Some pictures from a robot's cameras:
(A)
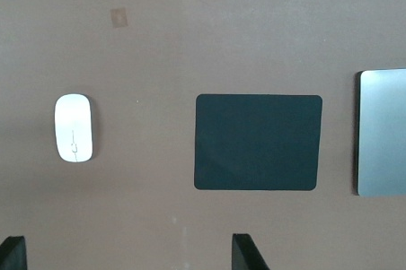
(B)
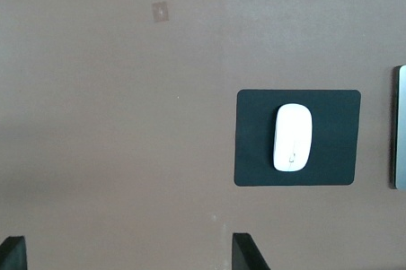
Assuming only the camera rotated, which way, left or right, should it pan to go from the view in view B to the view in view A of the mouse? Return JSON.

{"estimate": "right"}

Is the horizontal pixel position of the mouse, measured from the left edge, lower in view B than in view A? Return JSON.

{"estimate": "no"}

